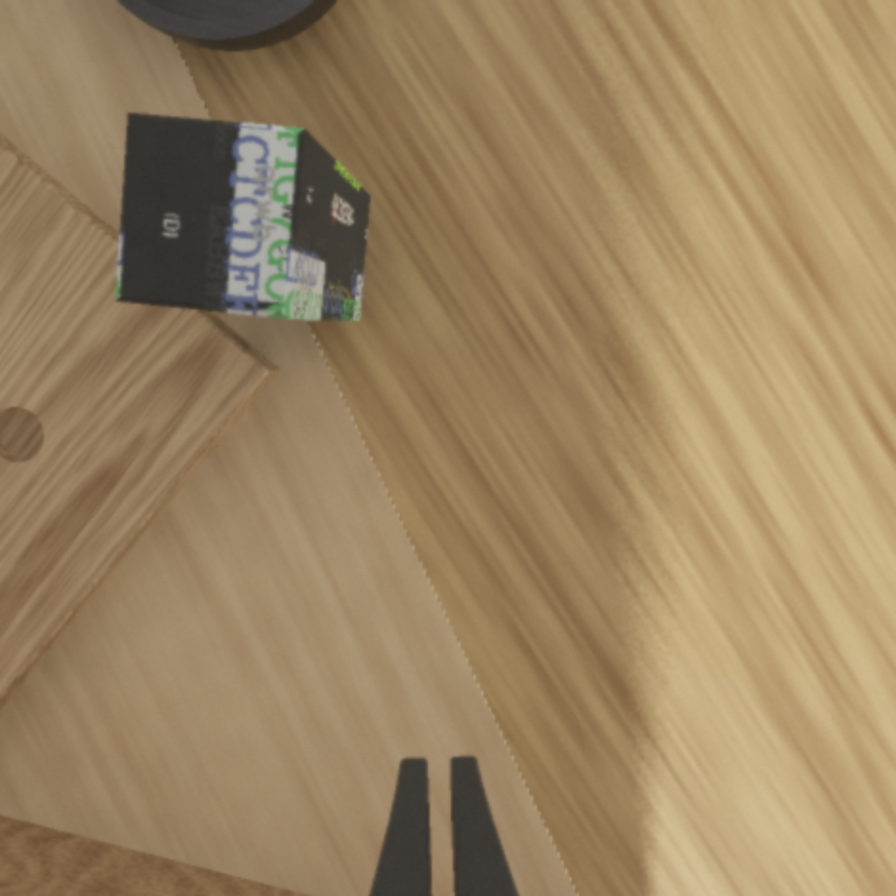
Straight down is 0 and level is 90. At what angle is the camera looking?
7°
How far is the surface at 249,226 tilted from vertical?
90°
